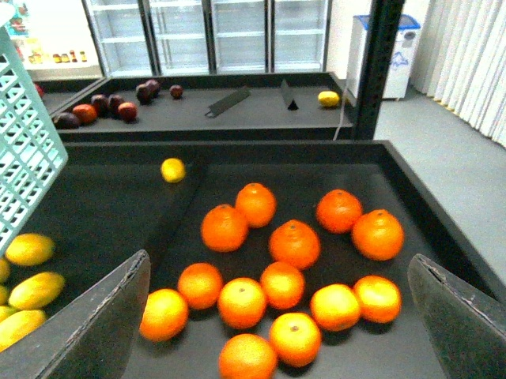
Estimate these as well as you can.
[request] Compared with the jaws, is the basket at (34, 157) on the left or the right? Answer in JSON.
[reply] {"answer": "left"}
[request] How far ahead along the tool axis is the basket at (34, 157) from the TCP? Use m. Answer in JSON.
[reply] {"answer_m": 0.290}
